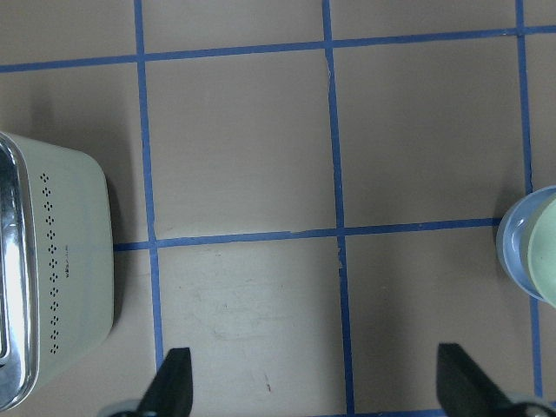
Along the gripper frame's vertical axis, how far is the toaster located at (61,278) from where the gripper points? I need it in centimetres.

down by 3.5 cm

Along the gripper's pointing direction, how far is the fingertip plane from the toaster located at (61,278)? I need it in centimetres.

~22.6 cm

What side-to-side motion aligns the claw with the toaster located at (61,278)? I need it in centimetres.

left by 22.7 cm

